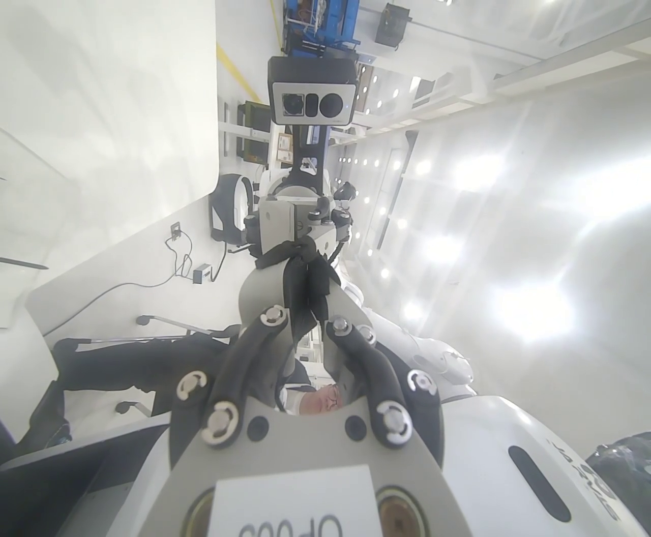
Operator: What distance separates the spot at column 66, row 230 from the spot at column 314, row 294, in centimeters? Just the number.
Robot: 21.8
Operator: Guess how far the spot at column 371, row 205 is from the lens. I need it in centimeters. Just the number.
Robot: 666.9
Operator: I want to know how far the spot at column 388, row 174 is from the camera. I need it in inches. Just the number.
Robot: 243.2
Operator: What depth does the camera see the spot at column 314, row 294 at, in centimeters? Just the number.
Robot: 12.2
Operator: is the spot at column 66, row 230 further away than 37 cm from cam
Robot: No.
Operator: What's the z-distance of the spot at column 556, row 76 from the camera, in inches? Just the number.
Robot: 131.5
